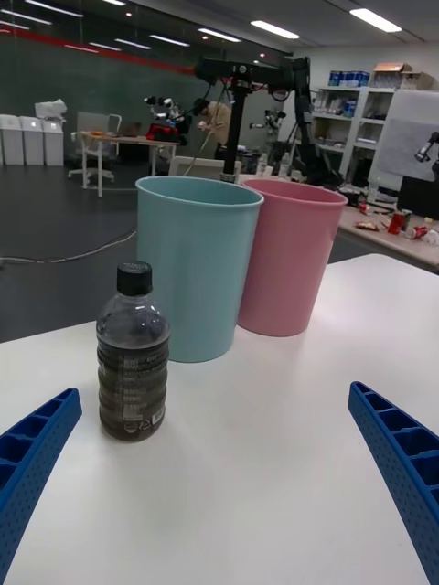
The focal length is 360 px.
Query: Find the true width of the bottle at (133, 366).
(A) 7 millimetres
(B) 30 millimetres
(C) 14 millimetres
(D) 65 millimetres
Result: D
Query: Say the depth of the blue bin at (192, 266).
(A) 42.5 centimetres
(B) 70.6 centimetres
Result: A
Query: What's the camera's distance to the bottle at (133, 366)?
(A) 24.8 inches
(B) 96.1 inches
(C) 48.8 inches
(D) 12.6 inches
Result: D
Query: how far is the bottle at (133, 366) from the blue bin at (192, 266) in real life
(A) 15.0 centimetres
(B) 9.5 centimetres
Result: A
